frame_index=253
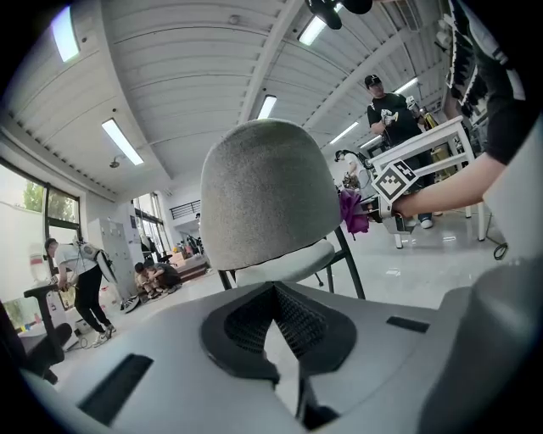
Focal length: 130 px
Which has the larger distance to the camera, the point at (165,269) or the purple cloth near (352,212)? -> The point at (165,269)
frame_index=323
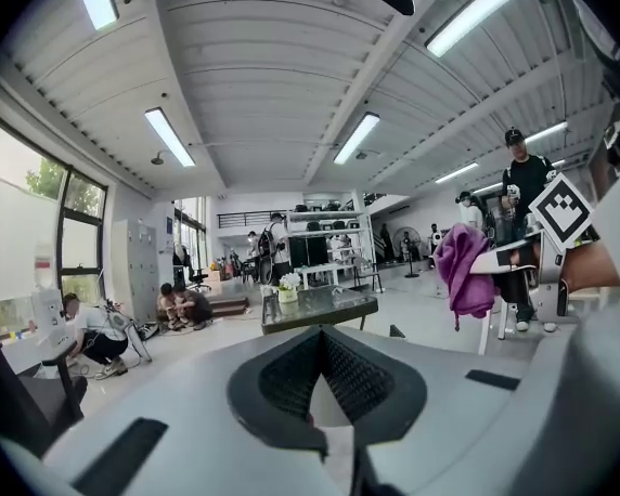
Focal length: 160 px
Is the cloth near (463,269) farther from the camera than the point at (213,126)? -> No
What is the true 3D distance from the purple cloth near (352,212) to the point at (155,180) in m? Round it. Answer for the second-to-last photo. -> Roughly 4.33 meters
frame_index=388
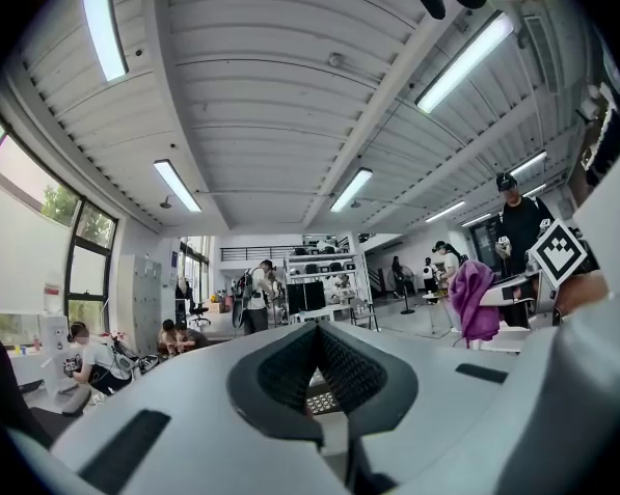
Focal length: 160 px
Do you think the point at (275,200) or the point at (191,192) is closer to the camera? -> The point at (191,192)
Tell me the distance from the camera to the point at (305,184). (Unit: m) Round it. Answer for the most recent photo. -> Roughly 2.67 meters
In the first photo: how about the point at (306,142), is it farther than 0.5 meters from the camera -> No
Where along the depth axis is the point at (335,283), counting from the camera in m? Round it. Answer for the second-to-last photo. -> Roughly 2.69 meters
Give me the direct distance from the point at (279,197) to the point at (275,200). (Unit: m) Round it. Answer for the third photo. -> Roughly 0.13 meters
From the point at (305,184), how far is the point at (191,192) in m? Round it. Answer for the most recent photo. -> Roughly 2.04 meters
